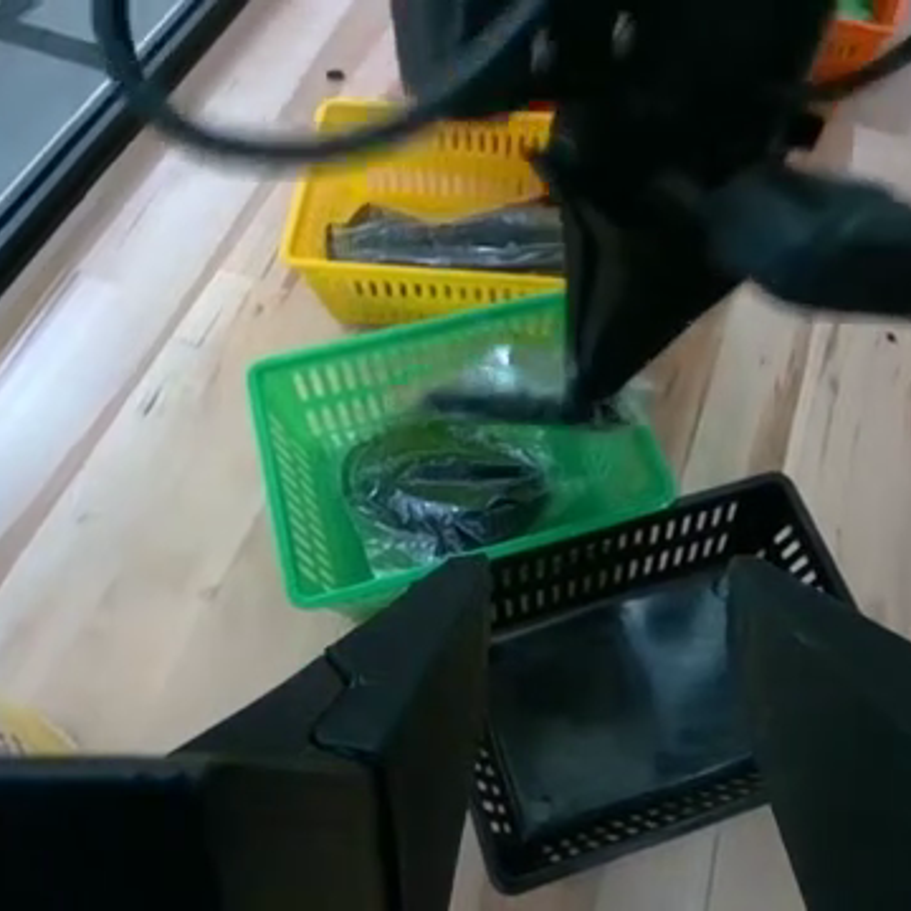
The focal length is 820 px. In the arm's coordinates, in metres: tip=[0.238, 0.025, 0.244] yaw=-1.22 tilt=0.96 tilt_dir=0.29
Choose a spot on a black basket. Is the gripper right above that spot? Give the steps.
Black basket: pixel (626, 570)
Where the gripper would land: (520, 858)
Gap right in the image: about 0.045 m
Gap up in the image: about 0.114 m
Image right, in the arm's axes = (cos(yaw), sin(yaw)) = (cos(-1.22), sin(-1.22)) = (0.344, -0.939)
Image up, in the arm's axes = (-sin(yaw), cos(yaw)) = (0.939, 0.344)
Move = gap right * image right + gap up * image up = 0.045 * (0.344, -0.939) + 0.114 * (0.939, 0.344) = (0.123, -0.003) m
Target = tip + move = (0.238, 0.025) + (0.123, -0.003) = (0.361, 0.022) m
Distance to move = sqrt(0.123^2 + (-0.003)^2) = 0.123 m
Lined up (within 0.02 m)? 0.123 >= 0.02, so no
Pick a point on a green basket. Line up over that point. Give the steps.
Green basket: pixel (330, 390)
Where the gripper would land: (520, 858)
Gap right in the image: about -0.085 m
Gap up in the image: about 0.186 m
Image right, in the arm's axes = (cos(yaw), sin(yaw)) = (cos(-1.22), sin(-1.22)) = (0.344, -0.939)
Image up, in the arm's axes = (-sin(yaw), cos(yaw)) = (0.939, 0.344)
Move = gap right * image right + gap up * image up = -0.085 * (0.344, -0.939) + 0.186 * (0.939, 0.344) = (0.145, 0.144) m
Target = tip + move = (0.238, 0.025) + (0.145, 0.144) = (0.383, 0.169) m
Distance to move = sqrt(0.145^2 + 0.144^2) = 0.204 m
Already lined up (within 0.02 m)? 0.204 >= 0.02, so no
